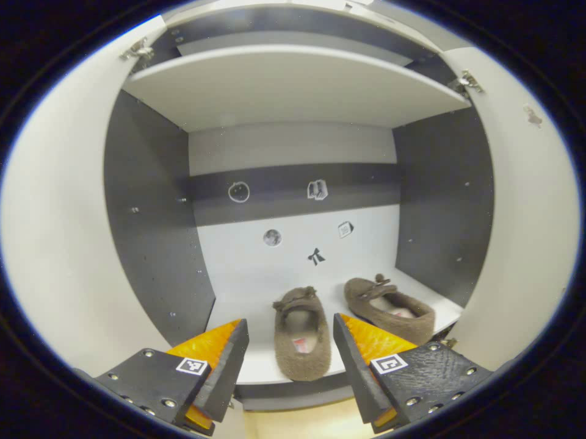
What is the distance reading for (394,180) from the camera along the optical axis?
445 mm

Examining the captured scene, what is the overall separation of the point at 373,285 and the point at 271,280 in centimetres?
23.8

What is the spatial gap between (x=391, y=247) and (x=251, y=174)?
426mm

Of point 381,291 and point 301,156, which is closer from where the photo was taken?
point 381,291

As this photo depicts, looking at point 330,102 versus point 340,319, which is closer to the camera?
point 340,319

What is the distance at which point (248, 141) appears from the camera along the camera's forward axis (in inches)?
14.54

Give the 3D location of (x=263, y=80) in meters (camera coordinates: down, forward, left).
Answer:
(-0.219, 0.203, 0.038)

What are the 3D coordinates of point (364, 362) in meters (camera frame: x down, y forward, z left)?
(0.086, 0.072, -0.039)

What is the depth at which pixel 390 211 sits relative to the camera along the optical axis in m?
0.465

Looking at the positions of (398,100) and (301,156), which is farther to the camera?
(301,156)

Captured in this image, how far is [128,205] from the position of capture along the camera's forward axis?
0.485ft

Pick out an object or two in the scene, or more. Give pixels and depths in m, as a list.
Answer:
- stickers (314,189): 0.418 m

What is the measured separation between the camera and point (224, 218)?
1.290 ft

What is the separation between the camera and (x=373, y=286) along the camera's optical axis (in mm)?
314

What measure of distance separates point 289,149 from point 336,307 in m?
0.400

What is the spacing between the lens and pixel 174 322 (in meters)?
0.194

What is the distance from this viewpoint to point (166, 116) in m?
0.228

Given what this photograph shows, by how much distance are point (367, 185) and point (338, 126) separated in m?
0.172
